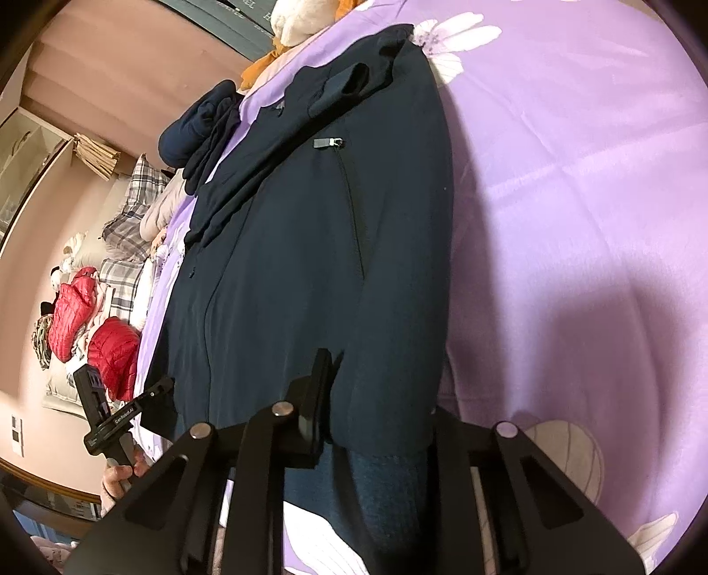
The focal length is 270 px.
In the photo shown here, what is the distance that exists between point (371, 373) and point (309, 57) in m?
0.666

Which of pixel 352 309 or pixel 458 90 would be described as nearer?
pixel 352 309

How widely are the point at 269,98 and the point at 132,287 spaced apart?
897 mm

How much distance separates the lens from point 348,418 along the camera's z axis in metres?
0.076

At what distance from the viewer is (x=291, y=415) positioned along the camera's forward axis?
0.253 ft

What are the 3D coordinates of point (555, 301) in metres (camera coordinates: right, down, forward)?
(0.075, 0.005, 0.081)

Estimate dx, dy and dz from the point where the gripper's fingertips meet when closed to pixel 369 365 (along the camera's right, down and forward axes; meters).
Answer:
(0.003, -0.013, -0.048)

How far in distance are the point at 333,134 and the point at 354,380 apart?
0.218 metres

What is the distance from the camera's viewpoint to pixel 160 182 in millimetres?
1123

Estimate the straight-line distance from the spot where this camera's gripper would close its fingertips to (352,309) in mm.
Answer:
27

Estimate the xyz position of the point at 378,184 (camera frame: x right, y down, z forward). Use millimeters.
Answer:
(14, -62, 153)

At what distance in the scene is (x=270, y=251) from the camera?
0.636ft

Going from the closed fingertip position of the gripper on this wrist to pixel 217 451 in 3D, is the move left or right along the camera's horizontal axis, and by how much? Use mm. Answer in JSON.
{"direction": "left", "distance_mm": 42}

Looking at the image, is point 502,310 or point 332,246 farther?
point 332,246

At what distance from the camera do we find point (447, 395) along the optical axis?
0.097 meters

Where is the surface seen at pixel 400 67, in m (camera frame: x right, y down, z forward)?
(0.044, -0.216, 0.197)

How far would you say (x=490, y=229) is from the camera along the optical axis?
11.0cm

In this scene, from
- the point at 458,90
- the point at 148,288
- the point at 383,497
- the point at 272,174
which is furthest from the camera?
the point at 148,288

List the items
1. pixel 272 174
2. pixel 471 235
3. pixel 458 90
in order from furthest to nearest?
pixel 272 174, pixel 458 90, pixel 471 235

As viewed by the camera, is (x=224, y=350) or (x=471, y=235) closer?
(x=471, y=235)

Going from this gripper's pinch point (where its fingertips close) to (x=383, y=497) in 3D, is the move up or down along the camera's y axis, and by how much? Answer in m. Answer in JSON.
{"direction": "down", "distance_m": 0.019}

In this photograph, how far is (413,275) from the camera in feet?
0.299

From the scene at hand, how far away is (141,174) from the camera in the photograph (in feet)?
3.364

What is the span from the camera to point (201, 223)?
0.402m

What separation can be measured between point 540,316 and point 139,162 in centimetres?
171.7

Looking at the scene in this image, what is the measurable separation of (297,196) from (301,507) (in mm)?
211

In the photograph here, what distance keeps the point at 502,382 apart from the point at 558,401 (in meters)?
0.024
